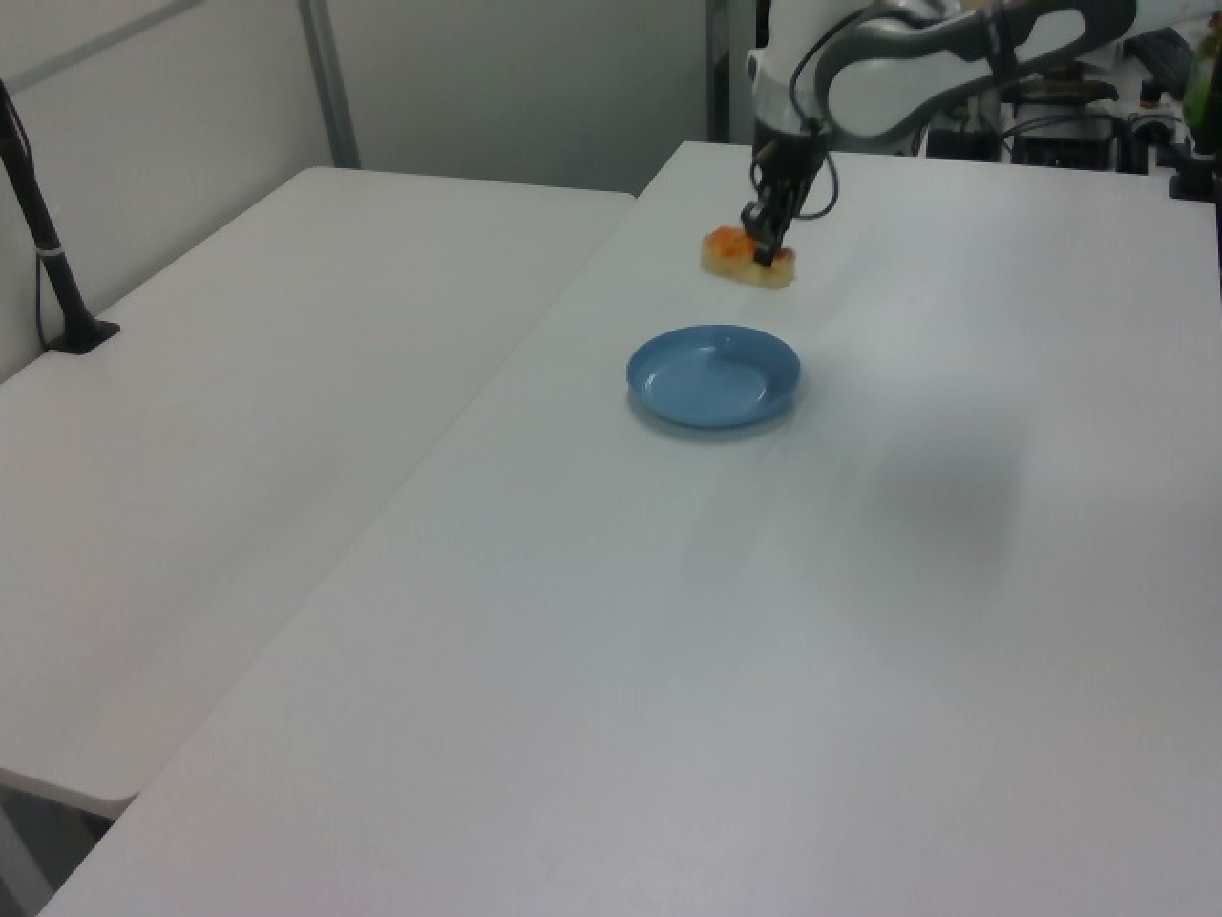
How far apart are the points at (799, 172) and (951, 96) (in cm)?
22.7
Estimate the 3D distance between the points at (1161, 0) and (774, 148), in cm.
37.3
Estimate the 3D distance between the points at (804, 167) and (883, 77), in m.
0.205
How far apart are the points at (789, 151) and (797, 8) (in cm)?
14.6
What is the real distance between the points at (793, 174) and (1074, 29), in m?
0.324
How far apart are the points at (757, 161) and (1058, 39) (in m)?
0.340
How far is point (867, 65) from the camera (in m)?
0.960
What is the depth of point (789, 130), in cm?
112.2
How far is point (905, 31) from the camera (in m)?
0.965
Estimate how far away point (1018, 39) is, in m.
0.909
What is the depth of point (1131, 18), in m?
0.884
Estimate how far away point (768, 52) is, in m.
1.100
